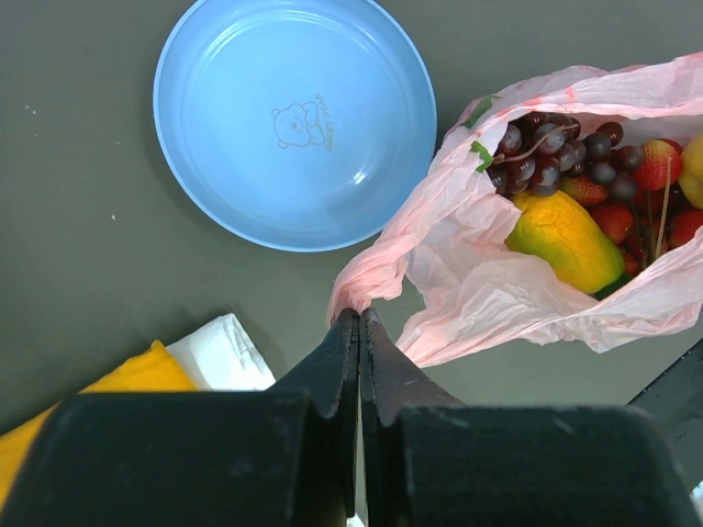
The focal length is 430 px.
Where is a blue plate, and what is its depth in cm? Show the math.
Position in the image: (294, 121)
Edges: (156, 125), (435, 125)
Apparent span = 435 − 156 = 279 px
Actual span ≈ 20.0 cm
Distance = focal length × actual span ÷ apparent span = 430 × 20.0 ÷ 279 = 30.8 cm
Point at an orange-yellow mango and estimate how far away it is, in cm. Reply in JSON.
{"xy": [562, 240], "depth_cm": 30.4}
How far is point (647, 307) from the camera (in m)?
0.233
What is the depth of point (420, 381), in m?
0.088
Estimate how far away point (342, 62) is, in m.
0.330
